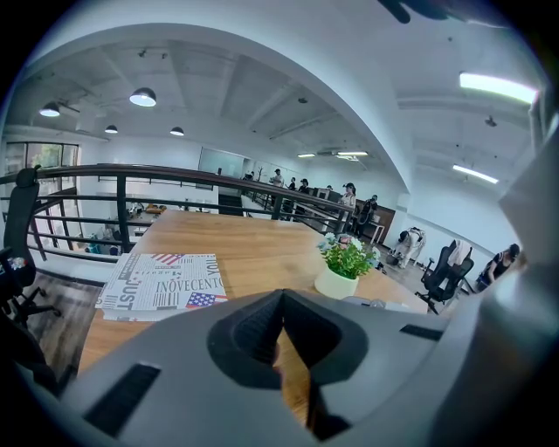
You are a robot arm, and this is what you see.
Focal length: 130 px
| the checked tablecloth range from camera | not visible |
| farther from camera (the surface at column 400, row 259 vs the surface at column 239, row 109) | the surface at column 239, row 109 |
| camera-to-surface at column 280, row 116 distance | 3.6m |
